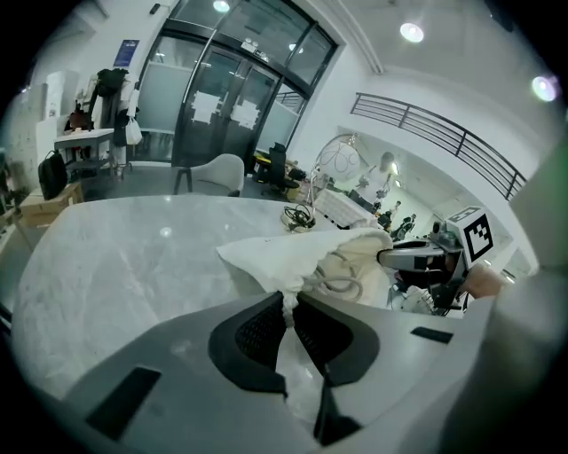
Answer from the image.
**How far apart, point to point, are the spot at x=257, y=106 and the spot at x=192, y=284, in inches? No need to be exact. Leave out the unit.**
133

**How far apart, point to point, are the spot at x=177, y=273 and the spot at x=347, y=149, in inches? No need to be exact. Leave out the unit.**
21

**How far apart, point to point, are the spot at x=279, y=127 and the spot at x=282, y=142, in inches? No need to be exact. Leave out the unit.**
16

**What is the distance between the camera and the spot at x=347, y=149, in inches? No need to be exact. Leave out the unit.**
14

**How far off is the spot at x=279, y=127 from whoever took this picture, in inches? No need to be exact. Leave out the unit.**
111

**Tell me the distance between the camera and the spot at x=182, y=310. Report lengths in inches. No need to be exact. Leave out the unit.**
7

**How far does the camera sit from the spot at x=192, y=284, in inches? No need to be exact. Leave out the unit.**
8

